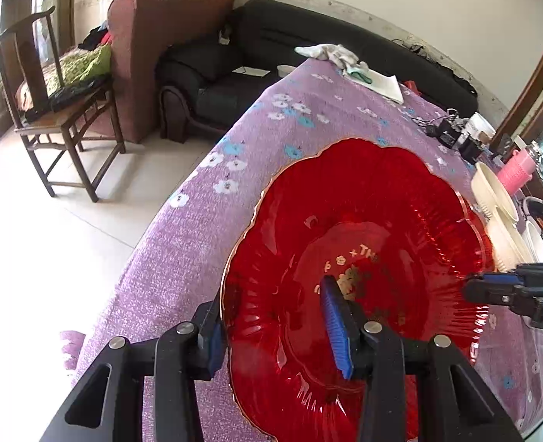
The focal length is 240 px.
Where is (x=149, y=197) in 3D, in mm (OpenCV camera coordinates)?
(-602, -115, 1064)

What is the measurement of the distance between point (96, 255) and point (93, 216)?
222 mm

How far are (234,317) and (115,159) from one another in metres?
1.428

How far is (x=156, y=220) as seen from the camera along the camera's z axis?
175 mm

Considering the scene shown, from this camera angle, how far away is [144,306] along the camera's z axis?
5.13 inches

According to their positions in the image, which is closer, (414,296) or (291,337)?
(291,337)

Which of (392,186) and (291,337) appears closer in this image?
(291,337)

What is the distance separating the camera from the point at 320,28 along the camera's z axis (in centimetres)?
110.6

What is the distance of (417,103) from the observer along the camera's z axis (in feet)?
1.752

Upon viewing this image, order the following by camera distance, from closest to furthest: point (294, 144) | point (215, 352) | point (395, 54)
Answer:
point (215, 352) < point (294, 144) < point (395, 54)

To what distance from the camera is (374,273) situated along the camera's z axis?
0.530 feet

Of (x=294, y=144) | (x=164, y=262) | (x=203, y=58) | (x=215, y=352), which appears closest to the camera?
(x=215, y=352)

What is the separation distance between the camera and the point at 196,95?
1.038 meters

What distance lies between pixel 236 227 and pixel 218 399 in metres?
0.123

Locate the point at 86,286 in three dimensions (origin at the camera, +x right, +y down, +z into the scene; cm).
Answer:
(-78.8, 27.5, 75.5)

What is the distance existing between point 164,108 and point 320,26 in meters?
1.079

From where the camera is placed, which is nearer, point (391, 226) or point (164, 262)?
point (164, 262)

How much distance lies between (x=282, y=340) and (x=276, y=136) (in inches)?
8.35

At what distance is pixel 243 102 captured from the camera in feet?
3.331

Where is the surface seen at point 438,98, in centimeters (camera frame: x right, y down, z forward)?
(110.1, -81.6, 113.5)

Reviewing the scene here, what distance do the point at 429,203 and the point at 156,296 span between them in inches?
8.66

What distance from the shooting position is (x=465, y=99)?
3.518 feet

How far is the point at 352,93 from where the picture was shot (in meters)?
0.430
